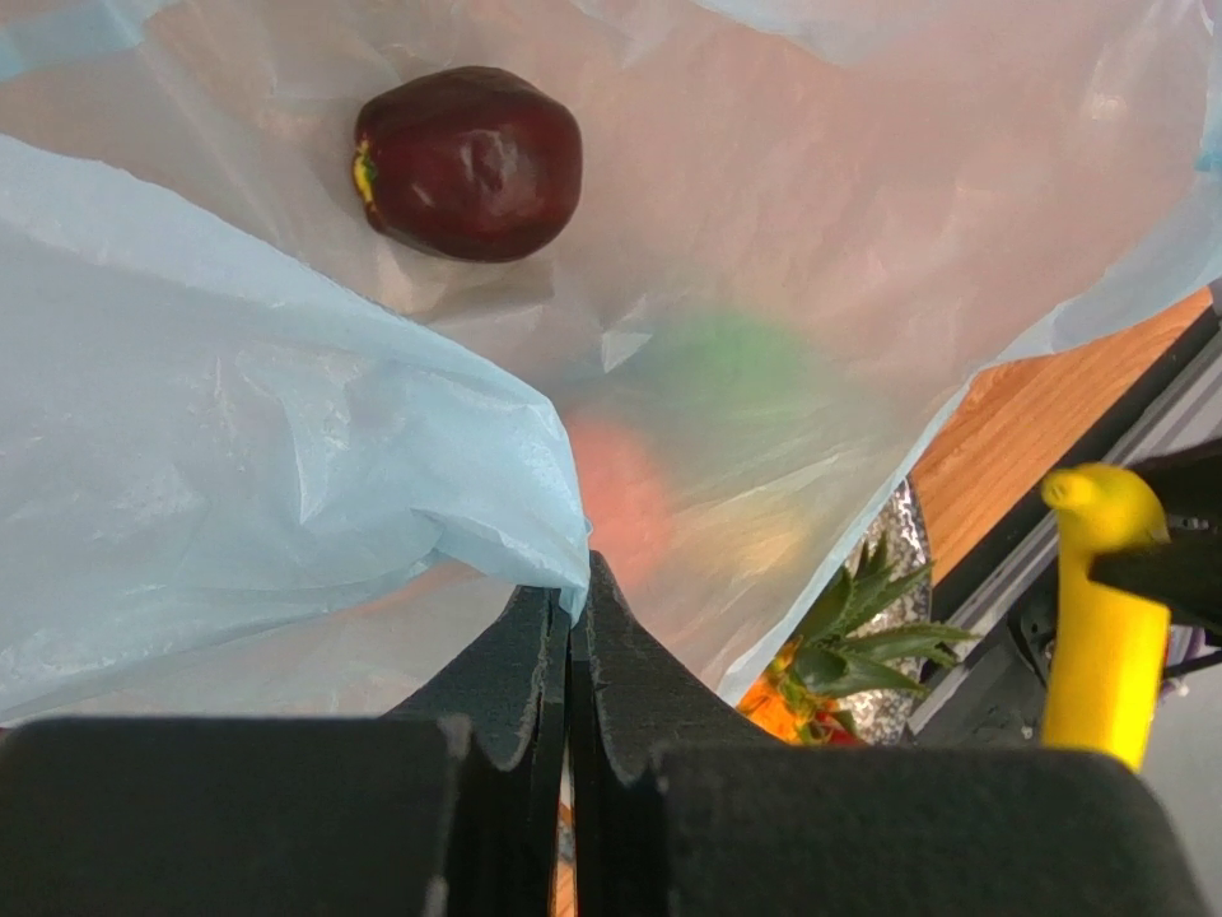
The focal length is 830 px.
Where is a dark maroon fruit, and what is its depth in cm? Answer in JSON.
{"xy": [469, 150], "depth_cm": 29.9}
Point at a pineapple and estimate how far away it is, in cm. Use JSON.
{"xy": [831, 660], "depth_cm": 32.9}
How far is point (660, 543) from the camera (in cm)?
32.8
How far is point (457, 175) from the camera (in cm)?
30.1
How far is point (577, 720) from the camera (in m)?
0.077
